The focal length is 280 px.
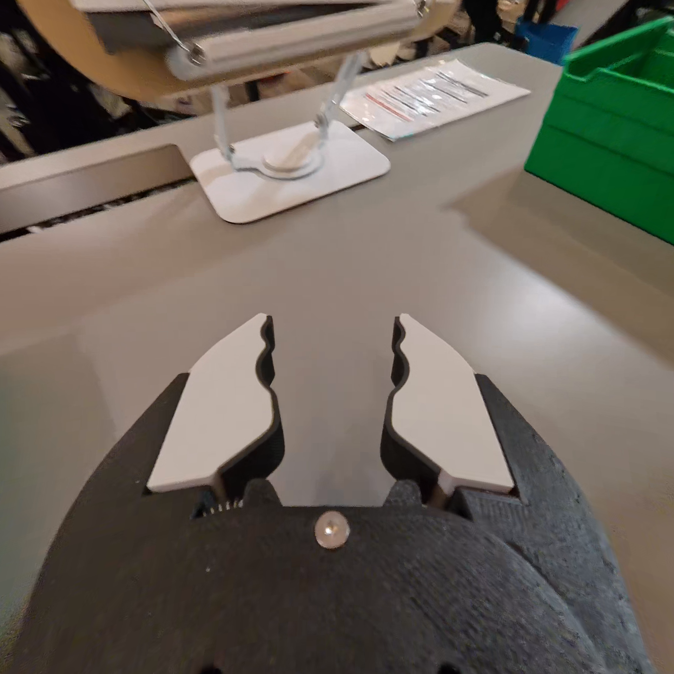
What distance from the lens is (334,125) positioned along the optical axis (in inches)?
16.57

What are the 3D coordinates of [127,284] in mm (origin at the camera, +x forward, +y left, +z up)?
(270, 200, 50)

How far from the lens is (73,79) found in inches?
54.41

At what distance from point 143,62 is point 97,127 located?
7.021 ft

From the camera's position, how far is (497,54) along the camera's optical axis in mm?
567

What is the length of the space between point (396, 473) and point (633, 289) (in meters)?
0.320

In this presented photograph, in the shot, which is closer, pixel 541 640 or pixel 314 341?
pixel 541 640

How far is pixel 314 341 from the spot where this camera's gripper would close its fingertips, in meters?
0.093

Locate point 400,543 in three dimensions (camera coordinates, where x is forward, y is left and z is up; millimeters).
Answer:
(48, -11, -35)

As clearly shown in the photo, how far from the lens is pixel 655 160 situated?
0.254 metres

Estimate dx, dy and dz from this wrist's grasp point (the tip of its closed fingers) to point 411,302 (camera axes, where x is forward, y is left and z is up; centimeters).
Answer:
(11.0, -6.9, 2.2)

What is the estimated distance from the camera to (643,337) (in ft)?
0.754

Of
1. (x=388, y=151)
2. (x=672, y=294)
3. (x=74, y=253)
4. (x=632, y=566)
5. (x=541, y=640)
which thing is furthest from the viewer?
(x=388, y=151)

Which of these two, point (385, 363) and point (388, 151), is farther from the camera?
point (388, 151)

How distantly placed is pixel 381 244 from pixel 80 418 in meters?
0.293

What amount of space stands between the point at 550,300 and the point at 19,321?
470 millimetres

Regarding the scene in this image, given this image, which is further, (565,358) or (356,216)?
(356,216)

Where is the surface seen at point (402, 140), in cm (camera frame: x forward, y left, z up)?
(40.2, -9.3, 27.9)

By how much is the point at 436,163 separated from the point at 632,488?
0.379 m

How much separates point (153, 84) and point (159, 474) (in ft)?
0.850

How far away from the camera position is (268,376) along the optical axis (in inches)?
4.14

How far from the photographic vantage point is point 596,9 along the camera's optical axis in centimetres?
198.2

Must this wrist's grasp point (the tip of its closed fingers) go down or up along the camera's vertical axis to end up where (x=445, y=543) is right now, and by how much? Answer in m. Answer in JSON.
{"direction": "down", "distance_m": 0.045}

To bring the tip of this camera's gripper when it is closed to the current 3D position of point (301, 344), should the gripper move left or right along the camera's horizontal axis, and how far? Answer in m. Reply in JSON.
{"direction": "left", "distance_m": 0.028}

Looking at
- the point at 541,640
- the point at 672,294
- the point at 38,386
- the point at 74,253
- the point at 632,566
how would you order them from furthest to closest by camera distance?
the point at 74,253, the point at 672,294, the point at 38,386, the point at 632,566, the point at 541,640

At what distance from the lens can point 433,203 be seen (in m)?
0.327

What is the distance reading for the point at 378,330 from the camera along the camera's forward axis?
0.785ft
